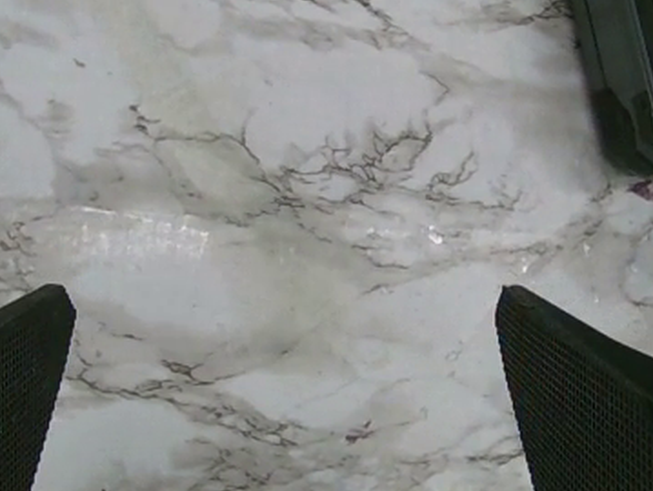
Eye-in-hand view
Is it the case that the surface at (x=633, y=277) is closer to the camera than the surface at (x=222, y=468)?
No
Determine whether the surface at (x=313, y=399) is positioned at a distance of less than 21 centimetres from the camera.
No
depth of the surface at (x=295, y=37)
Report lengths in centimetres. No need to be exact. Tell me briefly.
Roughly 36 centimetres from the viewpoint.
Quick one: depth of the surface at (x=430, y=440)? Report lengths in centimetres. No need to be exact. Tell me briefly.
The depth is 34 centimetres.
